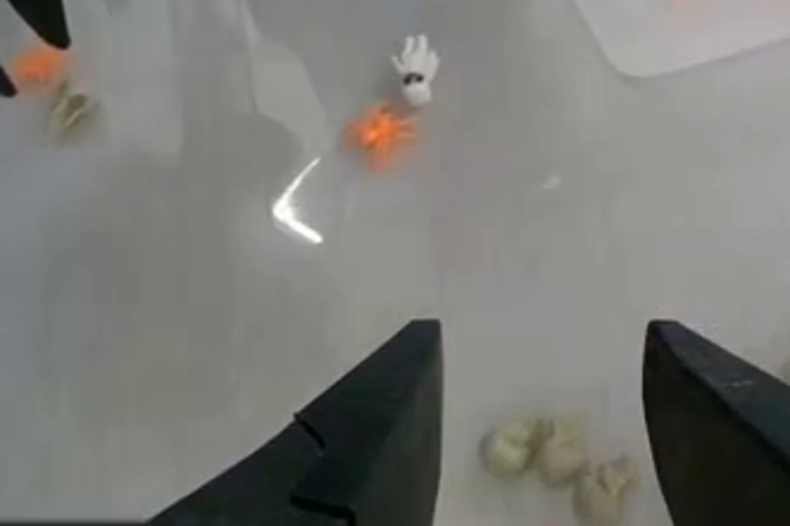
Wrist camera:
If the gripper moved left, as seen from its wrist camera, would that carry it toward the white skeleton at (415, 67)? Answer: Yes
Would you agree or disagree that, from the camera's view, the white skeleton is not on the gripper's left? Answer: Disagree
